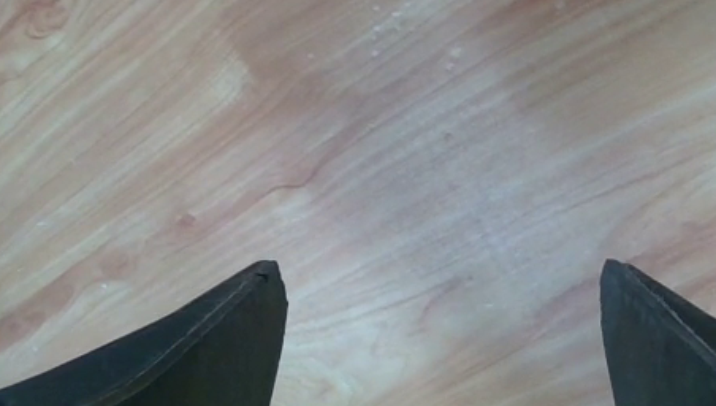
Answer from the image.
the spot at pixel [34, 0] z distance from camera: 11.2 in
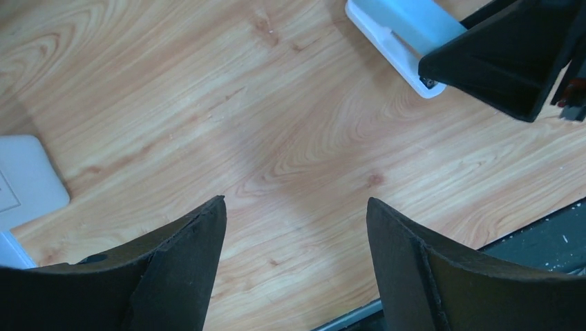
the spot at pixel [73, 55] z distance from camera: 10.5 in
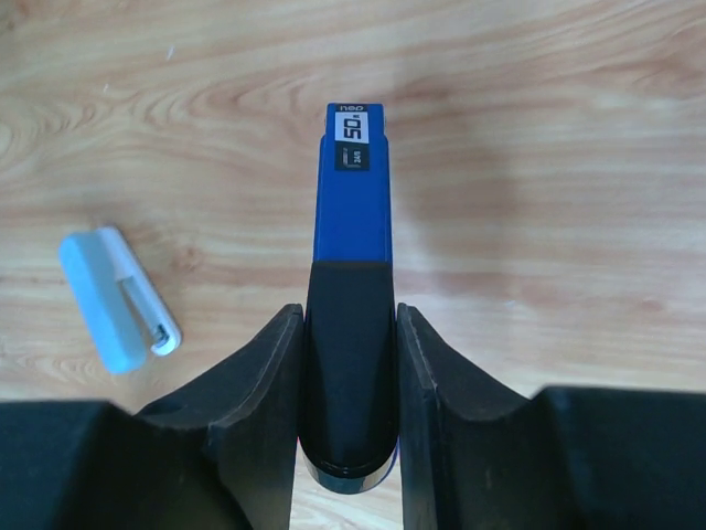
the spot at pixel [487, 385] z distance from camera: 3.4 in
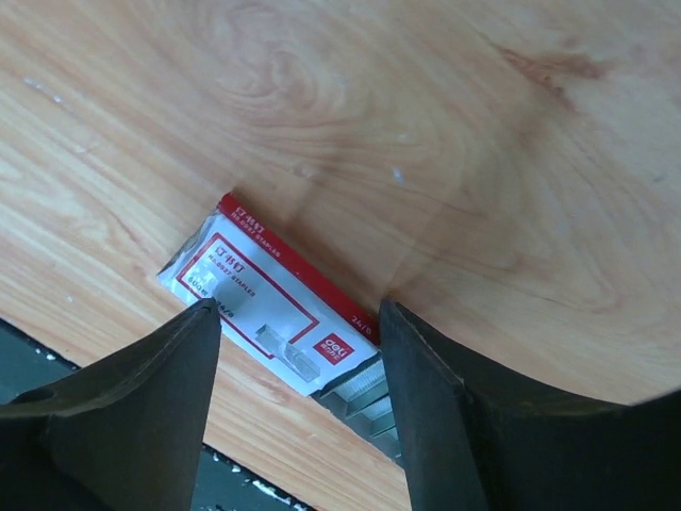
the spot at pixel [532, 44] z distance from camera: 4.2 in
